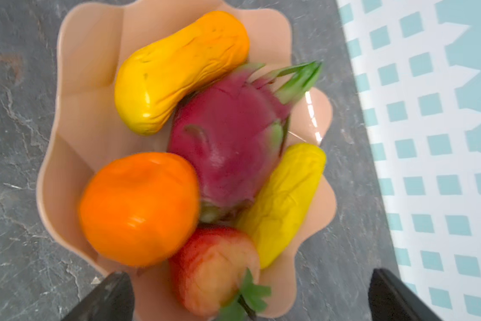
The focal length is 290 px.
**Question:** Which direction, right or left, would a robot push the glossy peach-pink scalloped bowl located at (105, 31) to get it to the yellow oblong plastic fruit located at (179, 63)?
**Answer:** right

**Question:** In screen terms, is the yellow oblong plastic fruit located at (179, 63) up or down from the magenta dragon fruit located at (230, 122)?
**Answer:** up

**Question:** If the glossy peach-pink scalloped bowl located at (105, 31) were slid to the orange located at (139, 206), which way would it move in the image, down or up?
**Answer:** down

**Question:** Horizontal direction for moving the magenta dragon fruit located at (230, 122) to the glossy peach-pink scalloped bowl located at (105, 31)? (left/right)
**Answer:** left

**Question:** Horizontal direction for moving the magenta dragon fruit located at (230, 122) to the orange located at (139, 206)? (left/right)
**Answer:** left

